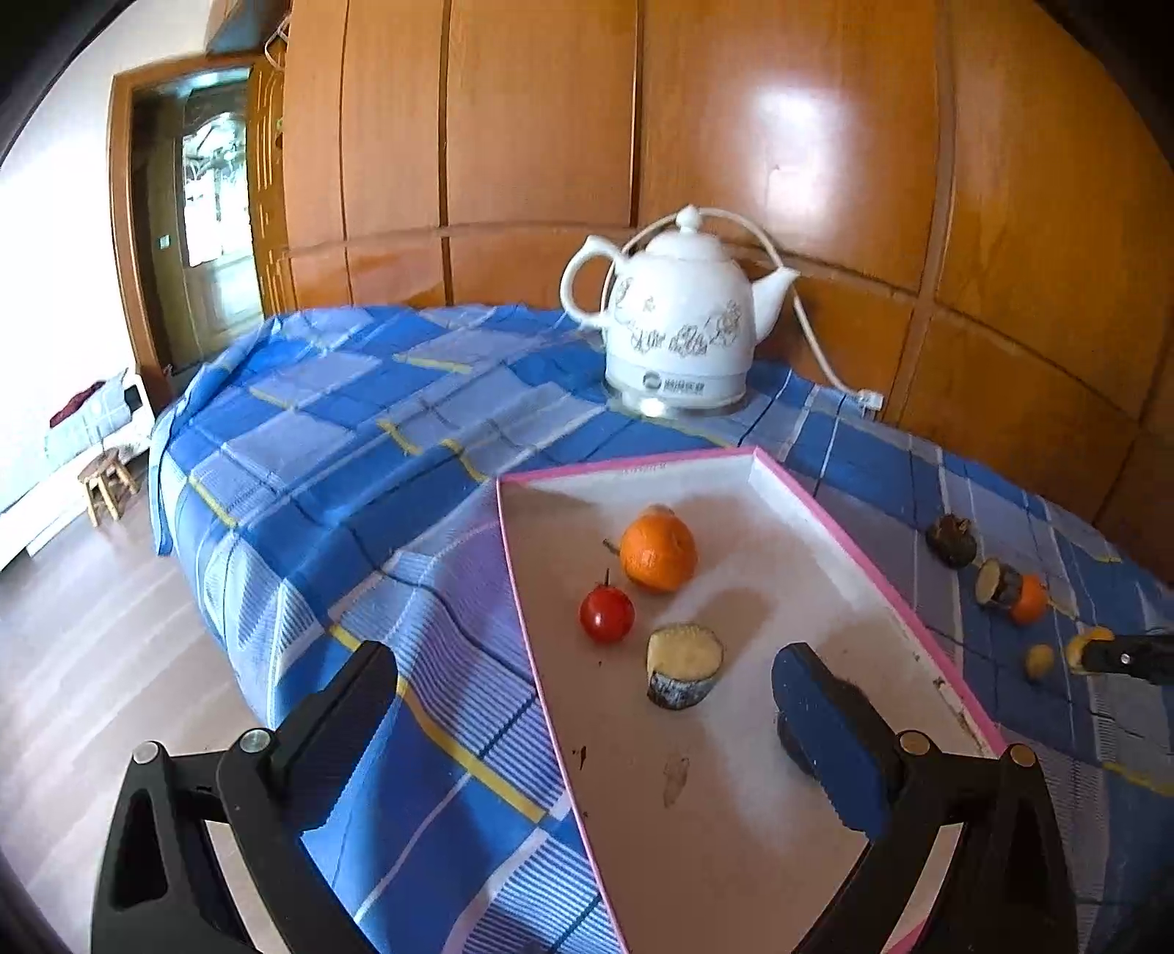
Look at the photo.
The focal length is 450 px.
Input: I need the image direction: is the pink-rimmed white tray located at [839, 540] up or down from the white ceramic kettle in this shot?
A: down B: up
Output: A
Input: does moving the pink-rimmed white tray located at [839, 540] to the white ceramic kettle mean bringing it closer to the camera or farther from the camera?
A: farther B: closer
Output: A
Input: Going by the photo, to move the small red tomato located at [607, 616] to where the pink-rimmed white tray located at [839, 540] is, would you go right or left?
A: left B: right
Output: B
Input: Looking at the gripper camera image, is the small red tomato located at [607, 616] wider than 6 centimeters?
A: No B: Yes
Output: A
